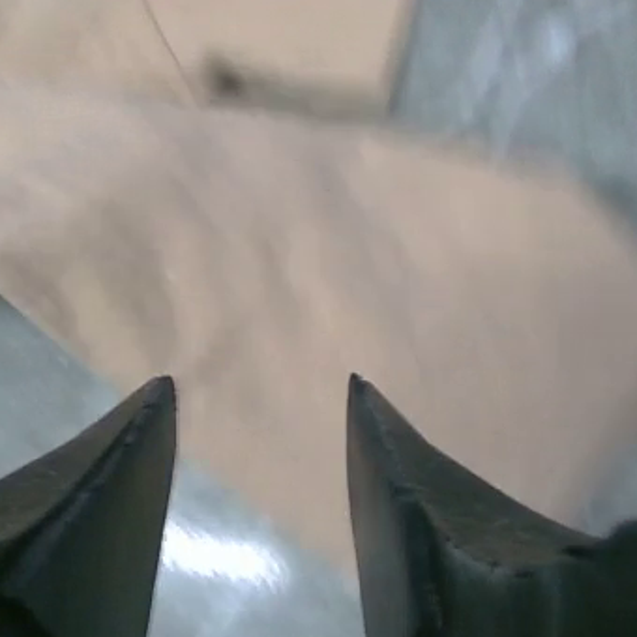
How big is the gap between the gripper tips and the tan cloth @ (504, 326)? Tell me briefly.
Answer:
Straight-line range from the fingertips to the tan cloth @ (504, 326): 19.4 cm.
